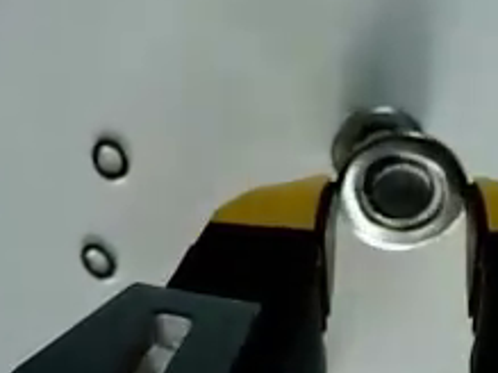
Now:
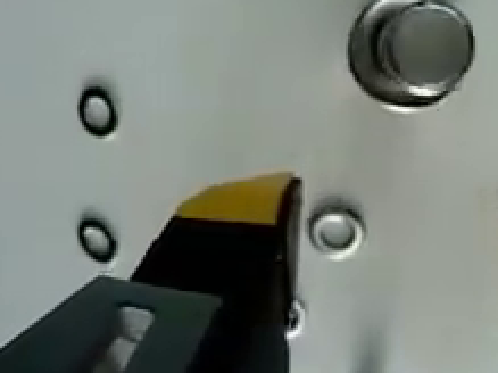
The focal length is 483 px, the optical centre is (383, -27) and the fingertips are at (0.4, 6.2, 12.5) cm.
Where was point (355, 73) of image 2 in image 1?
[335, 166]
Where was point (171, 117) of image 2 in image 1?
[173, 171]
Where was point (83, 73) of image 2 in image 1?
[96, 127]
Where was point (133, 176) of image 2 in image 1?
[137, 212]
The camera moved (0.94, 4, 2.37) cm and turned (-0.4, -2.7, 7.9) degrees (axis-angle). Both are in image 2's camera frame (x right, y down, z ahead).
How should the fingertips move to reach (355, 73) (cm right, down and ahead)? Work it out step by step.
Same point in image 1: (335, 166)
Lens distortion: too large to triangulate
Estimated depth ~ 14.1 cm
Right of the camera = (x - centre x) * depth / focal length = (355 - 383) * 14.1 / 483 = -0.8 cm
Down from the camera = (y - centre y) * depth / focal length = (73 - (-27)) * 14.1 / 483 = 2.9 cm
From the fingertips = (right, down, depth) - fingertips = (-0.8, 2.9, 14.1) - (0.4, 6.2, 12.5) = (-1.2, -3.3, 1.6) cm
Would the fingertips close on that exact spot? no
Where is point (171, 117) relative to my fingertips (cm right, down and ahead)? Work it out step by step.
Same point in image 1: (173, 171)
Lens distortion: too large to triangulate
Estimated depth ~ 15.0 cm
Right of the camera ~ -7.3 cm
Down from the camera ~ 5.0 cm
From the fingertips = (right, down, depth) - fingertips = (-7.3, 5.0, 15.0) - (0.4, 6.2, 12.5) = (-7.7, -1.2, 2.5) cm
Would the fingertips close on that exact spot? no
